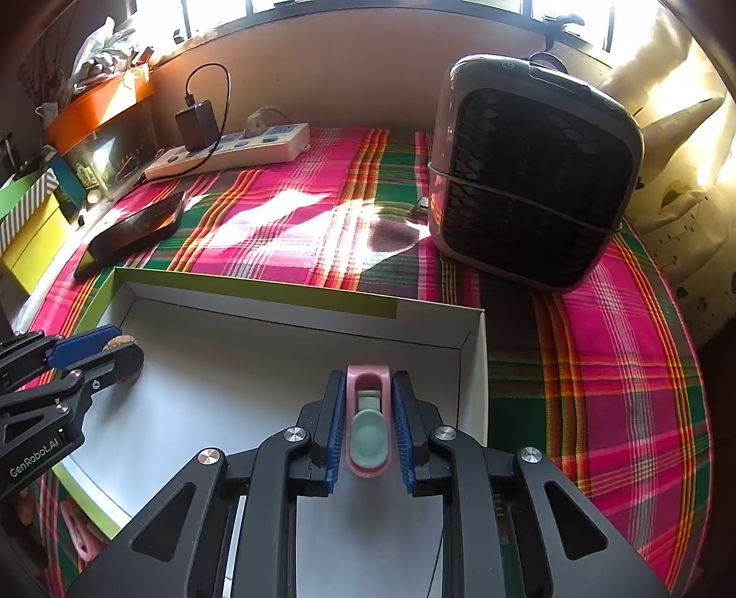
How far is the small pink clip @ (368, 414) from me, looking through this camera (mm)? 103 millimetres
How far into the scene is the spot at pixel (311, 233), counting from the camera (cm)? 20.1 centimetres
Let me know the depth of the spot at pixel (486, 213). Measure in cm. 13.4 centimetres
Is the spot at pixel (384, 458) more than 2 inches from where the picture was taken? Yes
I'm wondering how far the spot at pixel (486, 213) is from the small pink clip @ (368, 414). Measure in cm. 11.5 centimetres
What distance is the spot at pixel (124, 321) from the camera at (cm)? 15.7 centimetres
